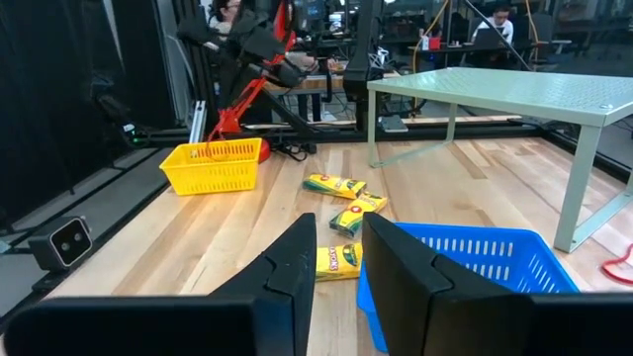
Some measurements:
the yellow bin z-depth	500 mm
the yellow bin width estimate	144 mm
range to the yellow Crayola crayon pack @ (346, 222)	394 mm
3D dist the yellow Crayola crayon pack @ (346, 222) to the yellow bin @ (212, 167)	237 mm
